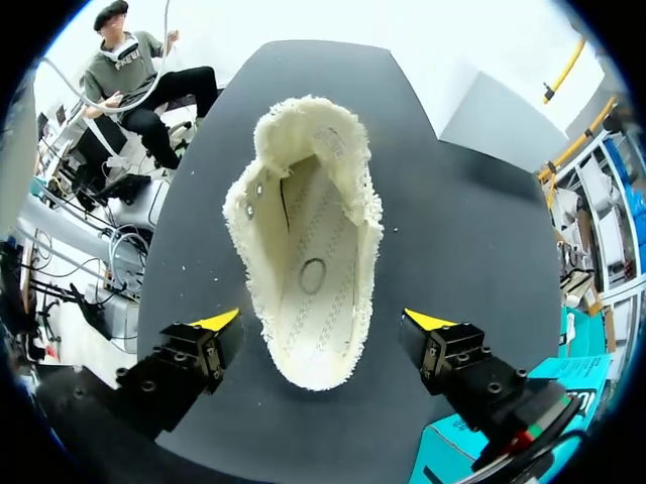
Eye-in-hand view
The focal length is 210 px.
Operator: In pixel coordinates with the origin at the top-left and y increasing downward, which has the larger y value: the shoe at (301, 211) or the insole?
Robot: the insole
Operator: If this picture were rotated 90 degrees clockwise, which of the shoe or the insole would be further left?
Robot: the insole
